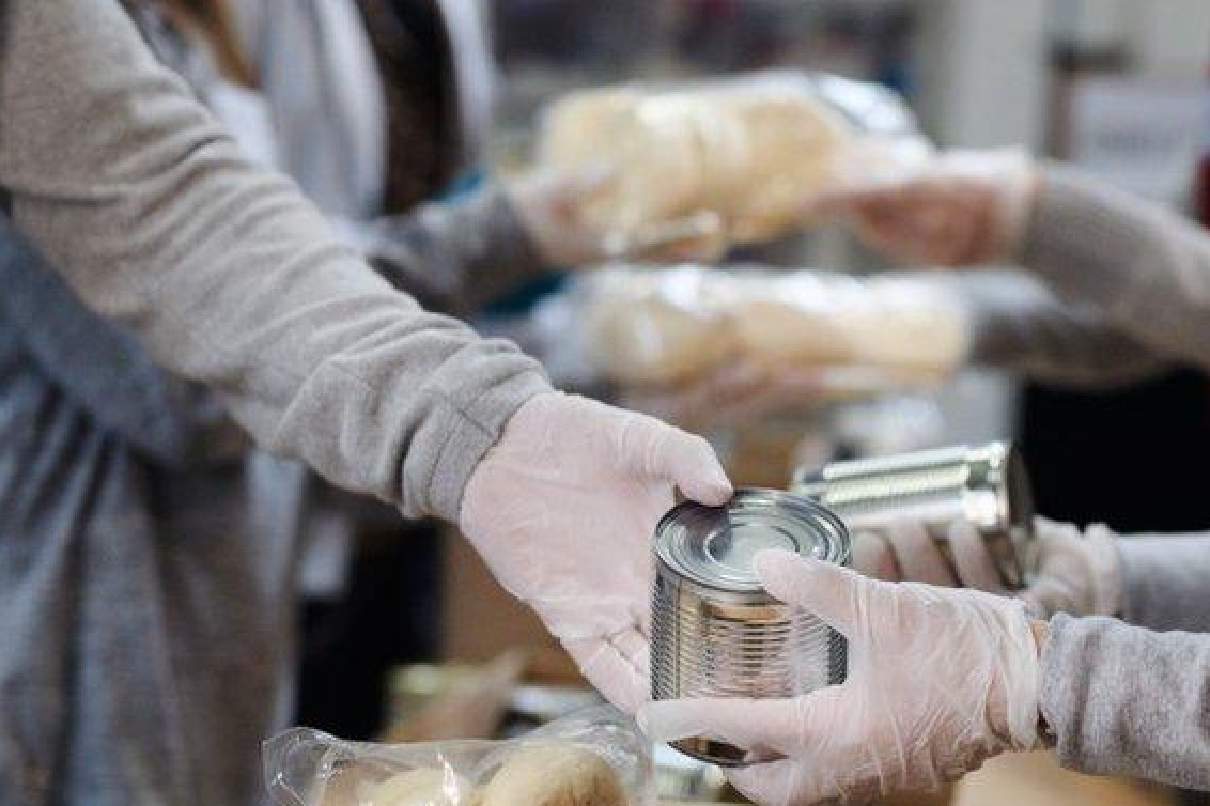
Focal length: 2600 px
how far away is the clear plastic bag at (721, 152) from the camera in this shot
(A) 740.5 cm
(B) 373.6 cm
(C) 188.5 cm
(C) 188.5 cm
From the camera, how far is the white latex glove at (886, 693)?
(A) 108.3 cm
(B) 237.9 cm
(A) 108.3 cm
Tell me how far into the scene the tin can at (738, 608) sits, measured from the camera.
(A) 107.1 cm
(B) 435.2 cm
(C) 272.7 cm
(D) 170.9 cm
(A) 107.1 cm
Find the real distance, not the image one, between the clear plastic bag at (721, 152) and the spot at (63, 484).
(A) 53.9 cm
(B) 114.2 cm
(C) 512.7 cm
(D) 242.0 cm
(A) 53.9 cm
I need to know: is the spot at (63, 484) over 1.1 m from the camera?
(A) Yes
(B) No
(A) Yes
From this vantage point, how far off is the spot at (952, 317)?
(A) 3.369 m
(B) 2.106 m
(B) 2.106 m
